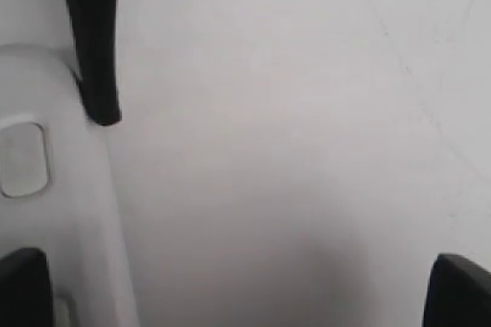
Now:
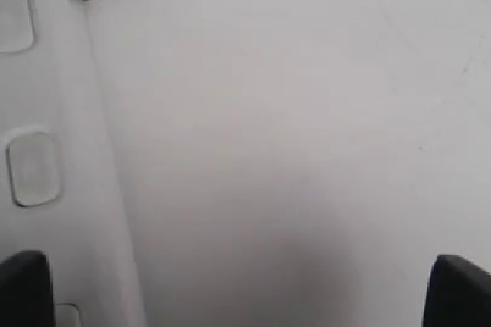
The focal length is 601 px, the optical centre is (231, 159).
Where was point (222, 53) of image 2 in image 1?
[255, 176]
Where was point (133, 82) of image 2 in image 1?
[156, 210]
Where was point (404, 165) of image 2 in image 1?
hidden
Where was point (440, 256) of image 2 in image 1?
on the gripper
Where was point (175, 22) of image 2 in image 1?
[202, 140]
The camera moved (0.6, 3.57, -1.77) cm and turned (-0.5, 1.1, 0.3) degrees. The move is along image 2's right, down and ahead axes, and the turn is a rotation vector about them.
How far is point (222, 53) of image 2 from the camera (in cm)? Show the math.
Match in image 1: (255, 176)
Lens distortion: small
With the camera's turn undone = (255, 176) rotated by (0.5, -1.1, -0.3) degrees = (244, 171)
Parallax in y = 171 - 53 = 118 px
Pixels from centre = 171 - 159 = 12 px
Depth = (focal length * move down - pixels from centre * move ahead) / parallax = (601 * 3.57 - 12 * (-1.77)) / 118 = (2145.57 - (-21.24)) / 118 = 2166.81 / 118 = 18.4 cm
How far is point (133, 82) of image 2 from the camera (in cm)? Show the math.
Match in image 1: (156, 210)
Lens distortion: small
With the camera's turn undone = (156, 210) rotated by (0.5, -1.1, -0.3) degrees = (145, 205)
Parallax in y = 205 - 82 = 123 px
Pixels from centre = 205 - 159 = 46 px
Depth = (focal length * move down - pixels from centre * move ahead) / parallax = (601 * 3.57 - 46 * (-1.77)) / 123 = (2145.57 - (-81.42)) / 123 = 2226.99 / 123 = 18.1 cm
